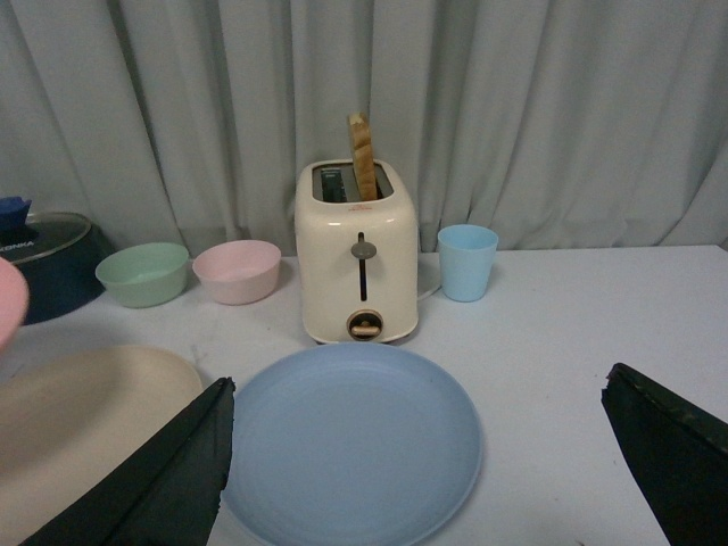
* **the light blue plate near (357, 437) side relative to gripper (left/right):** Left
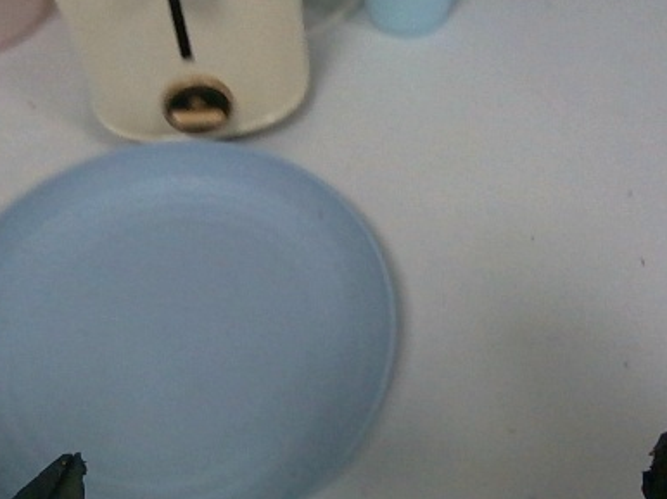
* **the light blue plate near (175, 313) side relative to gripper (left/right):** Left
